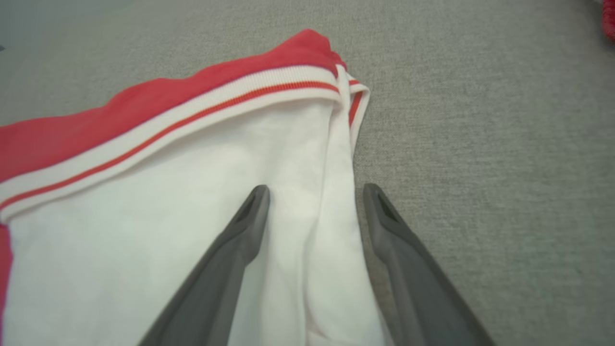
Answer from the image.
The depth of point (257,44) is 0.170 m.
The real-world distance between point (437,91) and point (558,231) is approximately 0.079 m.
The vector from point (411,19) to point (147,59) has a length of 0.205 m.
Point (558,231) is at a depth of 0.085 m.
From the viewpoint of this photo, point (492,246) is 0.086 m away.
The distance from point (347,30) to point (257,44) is 0.064 m.
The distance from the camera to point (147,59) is 0.191 m.
